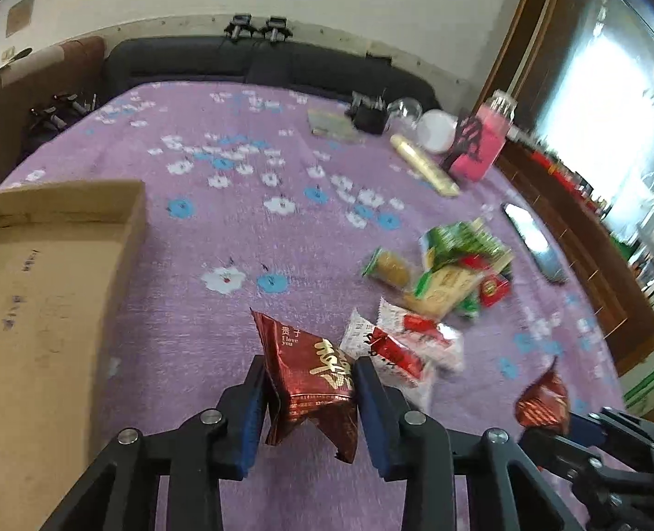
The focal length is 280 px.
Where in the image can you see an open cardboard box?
[34,303]

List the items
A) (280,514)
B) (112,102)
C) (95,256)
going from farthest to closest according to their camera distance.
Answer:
(112,102), (95,256), (280,514)

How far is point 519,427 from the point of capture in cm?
15.7

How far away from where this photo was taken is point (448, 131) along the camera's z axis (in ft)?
1.475

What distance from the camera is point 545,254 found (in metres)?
0.352

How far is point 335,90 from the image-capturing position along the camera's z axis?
3.910 feet

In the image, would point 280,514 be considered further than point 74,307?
No

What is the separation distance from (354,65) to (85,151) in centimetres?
134.5

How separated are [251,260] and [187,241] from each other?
0.051 meters

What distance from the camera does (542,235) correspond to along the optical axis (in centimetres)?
39.8

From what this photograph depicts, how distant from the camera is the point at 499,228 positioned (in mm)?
361

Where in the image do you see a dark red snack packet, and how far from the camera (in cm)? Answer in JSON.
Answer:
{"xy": [315, 386], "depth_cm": 9.3}

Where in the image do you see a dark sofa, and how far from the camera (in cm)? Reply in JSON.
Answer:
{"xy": [223, 64], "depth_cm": 101.7}

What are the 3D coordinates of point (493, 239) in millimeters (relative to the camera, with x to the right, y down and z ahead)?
(164, -29, 245)

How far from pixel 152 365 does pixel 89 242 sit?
11.2 centimetres

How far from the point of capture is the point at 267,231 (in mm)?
216

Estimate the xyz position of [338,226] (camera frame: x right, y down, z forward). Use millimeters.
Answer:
(10, -34, 246)

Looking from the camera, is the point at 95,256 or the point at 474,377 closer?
the point at 95,256

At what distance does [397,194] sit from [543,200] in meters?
0.945

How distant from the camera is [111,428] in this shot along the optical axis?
3.59 inches
